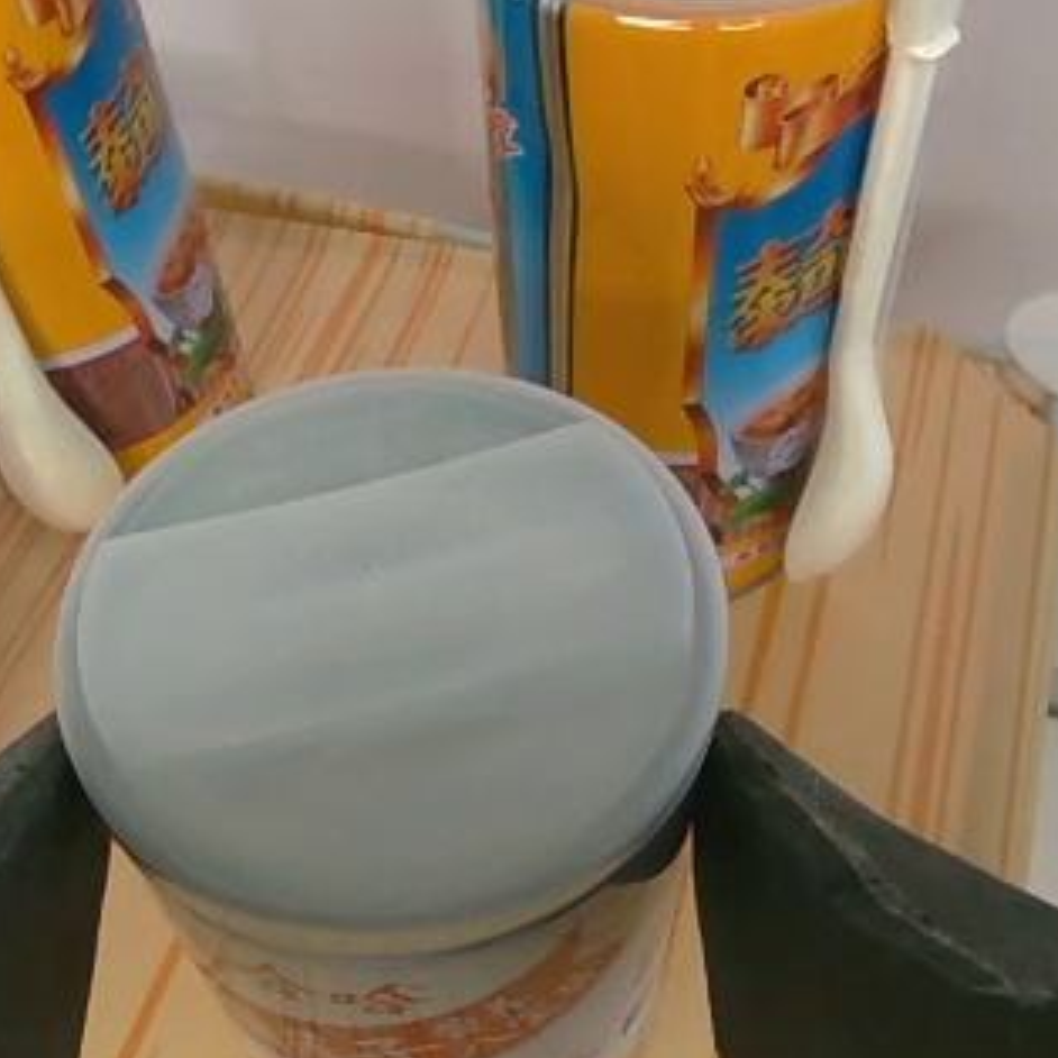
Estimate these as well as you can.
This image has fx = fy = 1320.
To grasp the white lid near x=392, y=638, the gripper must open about 6 cm.
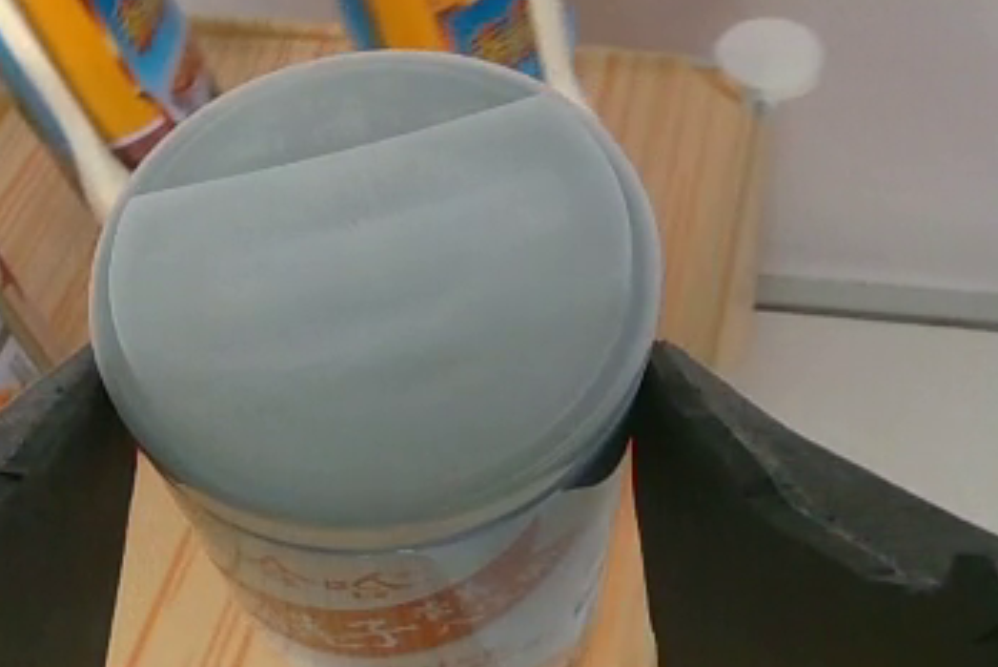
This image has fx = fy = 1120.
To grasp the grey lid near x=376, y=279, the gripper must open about 6 cm.
